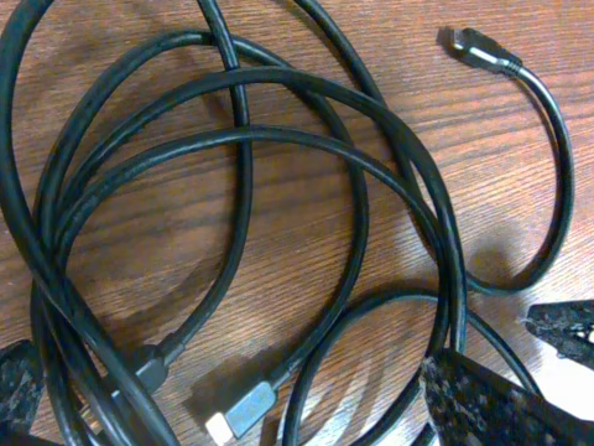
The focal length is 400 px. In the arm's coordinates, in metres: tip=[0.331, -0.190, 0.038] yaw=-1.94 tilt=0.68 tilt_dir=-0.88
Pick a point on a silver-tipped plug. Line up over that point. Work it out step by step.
Silver-tipped plug: pixel (241, 406)
Going straight down, the gripper lands at: (191, 338)
Gap right in the image: about 0.018 m
Gap up in the image: about -0.023 m
Image right, in the arm's axes = (cos(yaw), sin(yaw)) = (cos(-1.94), sin(-1.94)) = (-0.361, -0.933)
Image up, in the arm's axes = (-sin(yaw), cos(yaw)) = (0.933, -0.361)
Move = gap right * image right + gap up * image up = 0.018 * (-0.361, -0.933) + (-0.023) * (0.933, -0.361) = (-0.028, -0.008) m
Target = tip + move = (0.331, -0.190) + (-0.028, -0.008) = (0.303, -0.198) m
Length of the move = sqrt((-0.028)^2 + (-0.008)^2) = 0.029 m
Lined up to begin with (within 0.02 m)? 0.029 >= 0.02, so no
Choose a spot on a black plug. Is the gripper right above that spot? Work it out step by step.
Black plug: pixel (480, 50)
Going straight down, the gripper lands at: (191, 338)
Gap right in the image: about 0.145 m
Gap up in the image: about 0.136 m
Image right, in the arm's axes = (cos(yaw), sin(yaw)) = (cos(-1.94), sin(-1.94)) = (-0.361, -0.933)
Image up, in the arm's axes = (-sin(yaw), cos(yaw)) = (0.933, -0.361)
Move = gap right * image right + gap up * image up = 0.145 * (-0.361, -0.933) + 0.136 * (0.933, -0.361) = (0.075, -0.184) m
Target = tip + move = (0.331, -0.190) + (0.075, -0.184) = (0.406, -0.374) m
Length of the move = sqrt(0.075^2 + (-0.184)^2) = 0.199 m
Lined up (within 0.02 m)? 0.199 >= 0.02, so no
